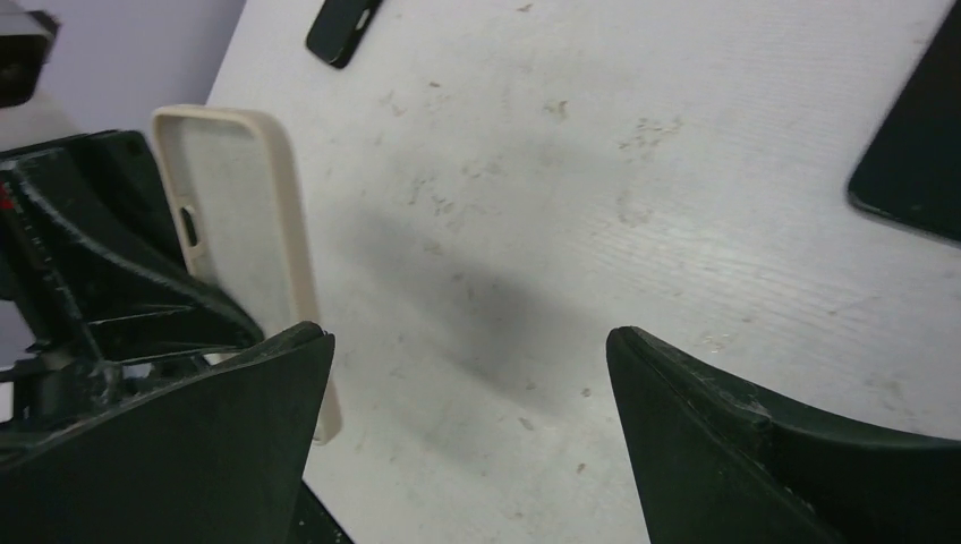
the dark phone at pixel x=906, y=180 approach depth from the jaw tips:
0.089 metres
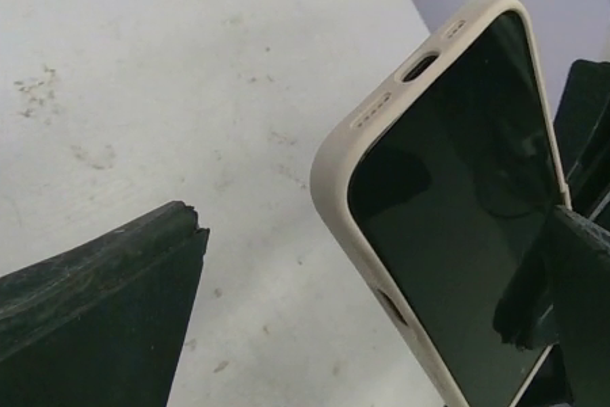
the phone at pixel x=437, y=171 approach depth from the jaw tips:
0.005 metres
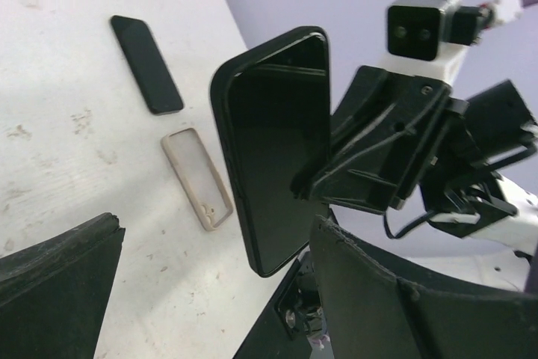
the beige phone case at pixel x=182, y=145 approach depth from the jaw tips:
0.263 metres
